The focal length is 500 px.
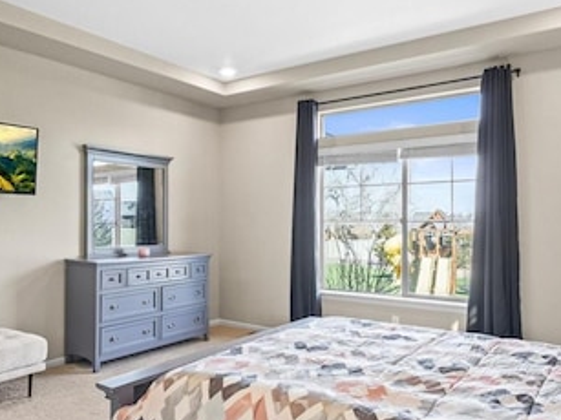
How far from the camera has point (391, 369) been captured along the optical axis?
215 cm

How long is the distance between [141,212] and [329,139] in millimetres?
2150

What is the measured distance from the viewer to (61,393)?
3.59m

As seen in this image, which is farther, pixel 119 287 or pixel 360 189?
pixel 360 189

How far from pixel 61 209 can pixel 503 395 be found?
3836 millimetres

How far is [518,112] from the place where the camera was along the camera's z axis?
176 inches

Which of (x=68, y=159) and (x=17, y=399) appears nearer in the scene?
(x=17, y=399)

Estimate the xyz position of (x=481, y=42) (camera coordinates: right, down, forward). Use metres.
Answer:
(1.60, -1.34, 4.19)

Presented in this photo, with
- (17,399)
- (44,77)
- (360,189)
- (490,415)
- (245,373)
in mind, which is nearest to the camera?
(490,415)

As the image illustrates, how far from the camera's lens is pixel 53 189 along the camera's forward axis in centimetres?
435

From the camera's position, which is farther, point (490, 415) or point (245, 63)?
point (245, 63)

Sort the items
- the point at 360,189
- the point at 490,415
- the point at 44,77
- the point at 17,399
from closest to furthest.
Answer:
the point at 490,415, the point at 17,399, the point at 44,77, the point at 360,189

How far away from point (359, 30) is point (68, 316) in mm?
3519

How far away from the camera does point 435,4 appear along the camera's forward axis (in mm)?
3781

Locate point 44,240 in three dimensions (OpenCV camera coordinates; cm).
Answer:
(-208, 27, 427)

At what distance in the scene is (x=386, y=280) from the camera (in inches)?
207

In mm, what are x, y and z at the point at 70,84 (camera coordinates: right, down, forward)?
(-1925, -1136, 4483)

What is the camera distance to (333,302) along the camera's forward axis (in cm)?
540

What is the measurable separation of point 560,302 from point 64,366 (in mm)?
4225

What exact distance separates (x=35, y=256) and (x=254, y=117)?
2.91 m

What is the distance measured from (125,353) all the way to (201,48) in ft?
9.32

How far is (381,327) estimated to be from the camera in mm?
3007

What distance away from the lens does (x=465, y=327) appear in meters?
4.58
